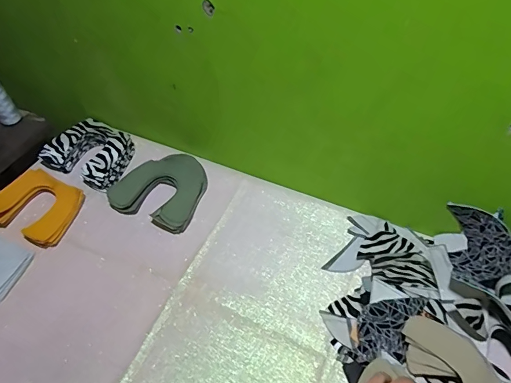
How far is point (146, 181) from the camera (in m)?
0.759
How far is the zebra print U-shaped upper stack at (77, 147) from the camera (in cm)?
82.1
